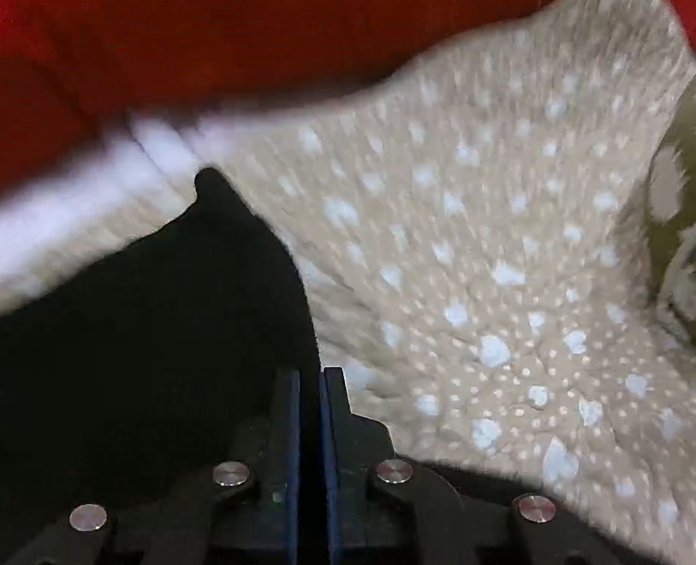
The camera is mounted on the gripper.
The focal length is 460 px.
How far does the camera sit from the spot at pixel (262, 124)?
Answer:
Around 0.27 m.
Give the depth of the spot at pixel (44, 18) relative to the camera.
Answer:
Around 0.20 m.
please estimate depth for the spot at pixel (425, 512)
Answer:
Around 0.07 m.
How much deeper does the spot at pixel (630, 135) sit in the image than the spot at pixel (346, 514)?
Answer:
Around 0.21 m.
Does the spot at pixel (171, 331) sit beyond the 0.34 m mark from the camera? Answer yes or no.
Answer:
No.
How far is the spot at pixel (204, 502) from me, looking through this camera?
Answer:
Around 0.07 m.
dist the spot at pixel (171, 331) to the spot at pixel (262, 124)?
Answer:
Around 0.15 m.
